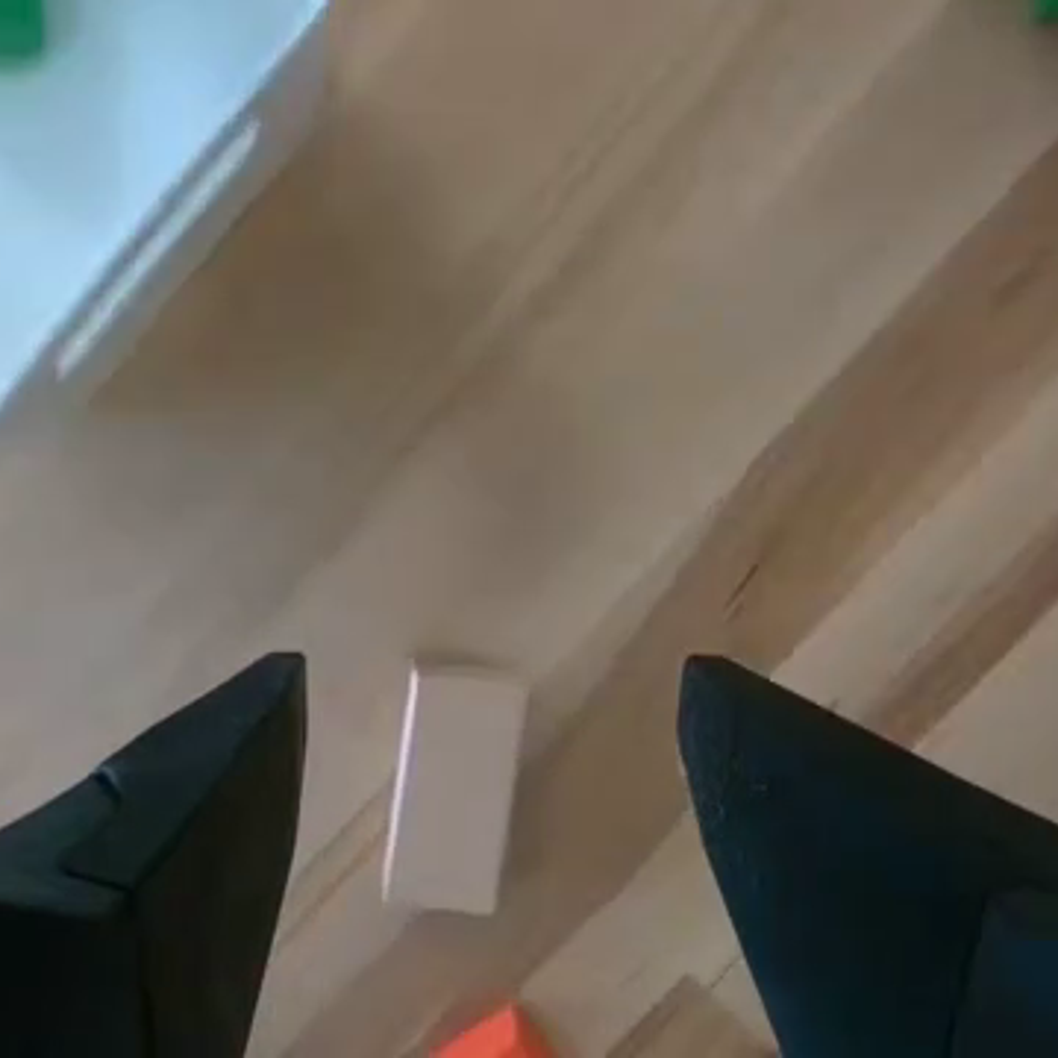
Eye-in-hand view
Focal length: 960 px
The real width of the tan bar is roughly 30 millimetres.
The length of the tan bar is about 64 millimetres.
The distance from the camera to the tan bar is 244 millimetres.
